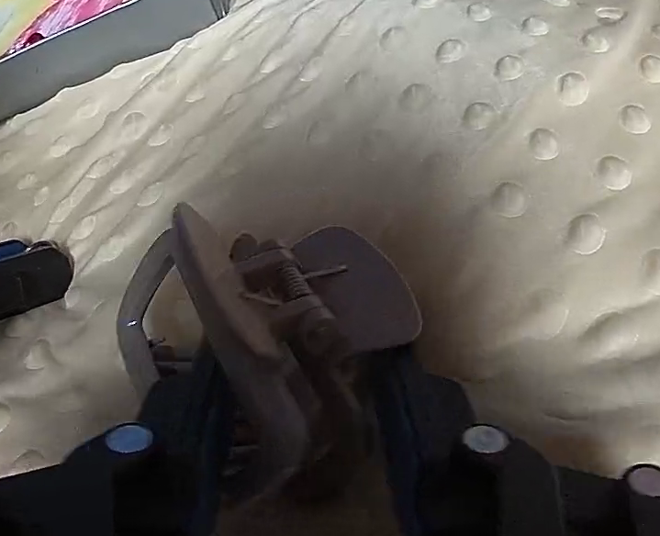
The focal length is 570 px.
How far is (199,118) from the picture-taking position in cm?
19.6

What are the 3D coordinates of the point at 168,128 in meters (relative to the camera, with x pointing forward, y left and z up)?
(0.198, 0.060, 0.051)

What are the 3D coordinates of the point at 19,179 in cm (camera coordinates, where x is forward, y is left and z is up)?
(21.0, 13.0, 3.4)

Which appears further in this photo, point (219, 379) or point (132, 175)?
point (132, 175)

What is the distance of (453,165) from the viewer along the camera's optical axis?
0.484 feet

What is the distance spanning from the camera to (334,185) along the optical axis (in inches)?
6.17

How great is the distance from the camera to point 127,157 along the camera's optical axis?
0.197 m

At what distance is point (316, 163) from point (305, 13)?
80mm

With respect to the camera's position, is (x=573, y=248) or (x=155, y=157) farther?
(x=155, y=157)

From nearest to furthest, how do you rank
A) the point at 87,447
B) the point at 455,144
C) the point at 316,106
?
the point at 87,447, the point at 455,144, the point at 316,106

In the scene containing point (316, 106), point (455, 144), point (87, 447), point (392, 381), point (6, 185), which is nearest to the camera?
point (87, 447)

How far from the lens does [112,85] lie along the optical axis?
22.6cm

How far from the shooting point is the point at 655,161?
0.133 metres

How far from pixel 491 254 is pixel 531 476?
0.224ft

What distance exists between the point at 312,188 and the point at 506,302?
64 millimetres

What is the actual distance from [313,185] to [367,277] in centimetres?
5.3

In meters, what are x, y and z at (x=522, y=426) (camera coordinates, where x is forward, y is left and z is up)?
(0.106, -0.039, -0.033)

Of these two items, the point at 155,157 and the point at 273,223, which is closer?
the point at 273,223

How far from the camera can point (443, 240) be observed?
13.6 cm

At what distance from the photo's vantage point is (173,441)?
0.079 meters

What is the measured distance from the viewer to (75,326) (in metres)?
0.151

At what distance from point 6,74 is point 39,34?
105 mm
